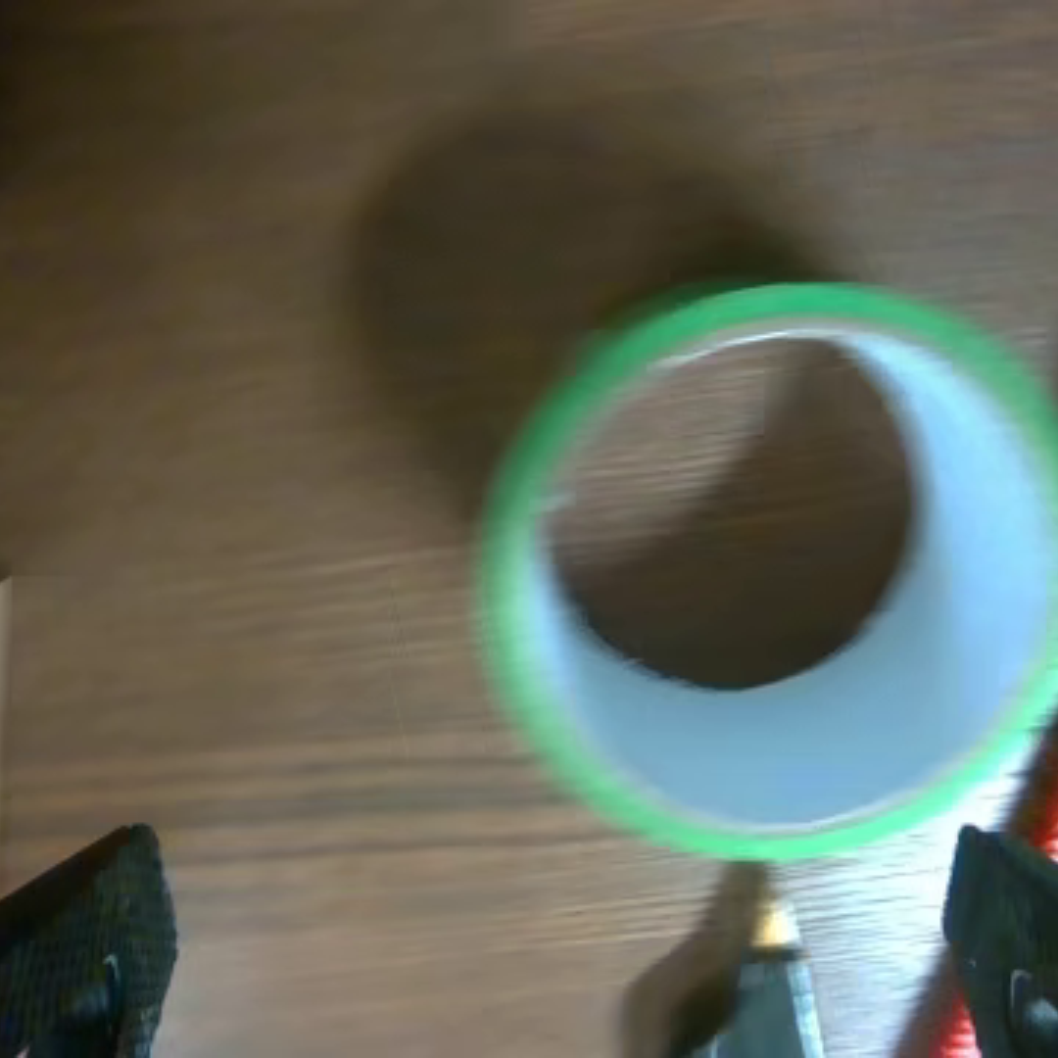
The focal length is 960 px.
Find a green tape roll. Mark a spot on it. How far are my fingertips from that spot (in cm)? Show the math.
Where the fingertips would meet: at (565, 876), depth ≈ 9.5 cm
Green tape roll: at (800, 765), depth ≈ 16.6 cm
Forward = object depth - fingertip depth = 16.6 - 9.5 = 7.1 cm
Right of the fingertips ≈ 4.1 cm
Down from the fingertips ≈ 0.7 cm
Total distance = √(forward² + right² + down²) = √(7.1² + 4.1² + 0.7²) = 8.2 cm
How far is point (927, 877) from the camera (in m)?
0.212
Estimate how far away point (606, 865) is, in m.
0.210
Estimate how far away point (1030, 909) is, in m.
0.079
